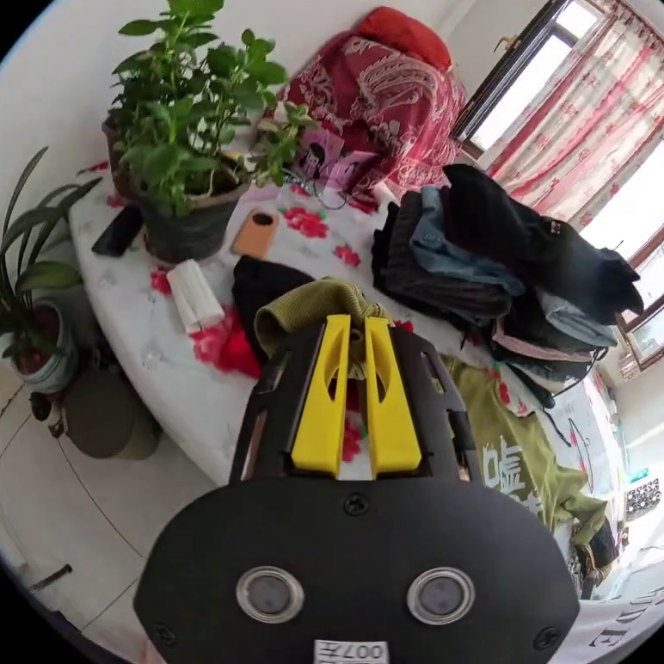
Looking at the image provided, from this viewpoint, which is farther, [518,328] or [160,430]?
[518,328]

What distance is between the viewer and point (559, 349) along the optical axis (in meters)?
0.521

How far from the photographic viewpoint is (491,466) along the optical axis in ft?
1.520

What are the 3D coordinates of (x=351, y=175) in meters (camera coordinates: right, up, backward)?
(0.066, 0.645, -0.873)

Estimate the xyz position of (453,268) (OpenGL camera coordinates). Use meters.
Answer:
(0.291, 0.151, -0.519)

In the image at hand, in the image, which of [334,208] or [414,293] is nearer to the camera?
[414,293]

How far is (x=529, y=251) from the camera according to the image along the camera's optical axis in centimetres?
42.5

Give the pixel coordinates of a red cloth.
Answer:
[376, 95]

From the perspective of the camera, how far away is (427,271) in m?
0.540

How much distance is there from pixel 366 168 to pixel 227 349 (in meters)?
0.891

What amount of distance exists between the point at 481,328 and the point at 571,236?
0.460 metres

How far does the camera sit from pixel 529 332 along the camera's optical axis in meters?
0.543

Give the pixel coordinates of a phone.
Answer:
[255,232]

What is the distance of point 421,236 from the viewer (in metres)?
0.510

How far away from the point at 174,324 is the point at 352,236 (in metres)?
0.584

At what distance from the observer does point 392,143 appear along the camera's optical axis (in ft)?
2.410

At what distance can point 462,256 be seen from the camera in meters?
0.517

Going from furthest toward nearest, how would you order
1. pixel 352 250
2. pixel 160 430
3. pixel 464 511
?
1. pixel 352 250
2. pixel 160 430
3. pixel 464 511

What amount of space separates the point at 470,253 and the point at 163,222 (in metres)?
0.668
